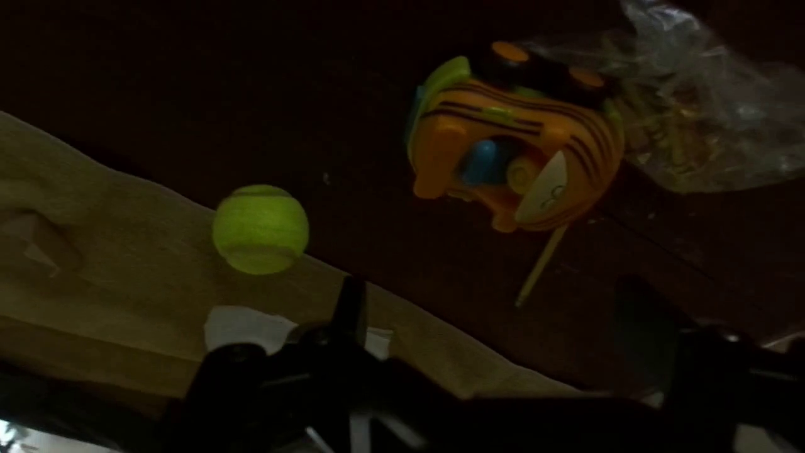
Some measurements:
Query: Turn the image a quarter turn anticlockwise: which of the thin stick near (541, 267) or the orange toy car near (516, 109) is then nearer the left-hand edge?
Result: The orange toy car.
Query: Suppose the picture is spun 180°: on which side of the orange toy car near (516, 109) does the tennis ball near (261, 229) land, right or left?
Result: Right.
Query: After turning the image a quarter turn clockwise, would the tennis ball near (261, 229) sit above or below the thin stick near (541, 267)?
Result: Above.
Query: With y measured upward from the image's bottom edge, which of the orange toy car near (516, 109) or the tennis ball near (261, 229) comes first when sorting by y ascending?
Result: The tennis ball.
